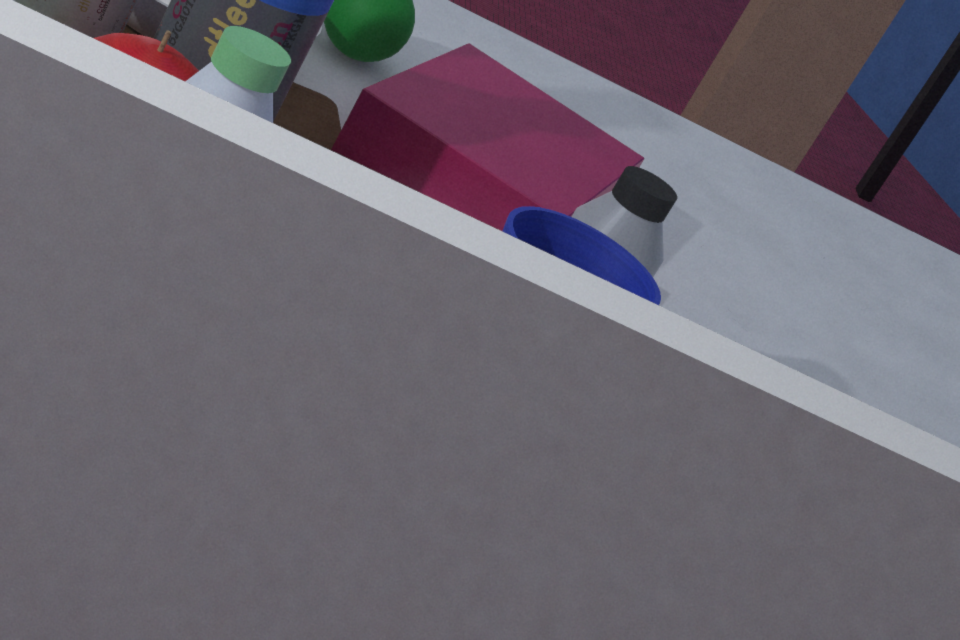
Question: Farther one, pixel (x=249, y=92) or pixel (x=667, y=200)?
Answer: pixel (x=667, y=200)

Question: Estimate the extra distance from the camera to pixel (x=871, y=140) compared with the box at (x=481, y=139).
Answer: 3.309m

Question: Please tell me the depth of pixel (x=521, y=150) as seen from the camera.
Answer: 1.076m

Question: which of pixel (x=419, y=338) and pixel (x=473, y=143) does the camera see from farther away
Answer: pixel (x=473, y=143)

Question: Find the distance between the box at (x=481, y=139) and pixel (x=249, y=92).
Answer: 0.292m

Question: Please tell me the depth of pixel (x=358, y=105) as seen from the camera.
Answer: 1.042m

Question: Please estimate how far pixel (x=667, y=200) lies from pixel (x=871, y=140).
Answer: 3.536m

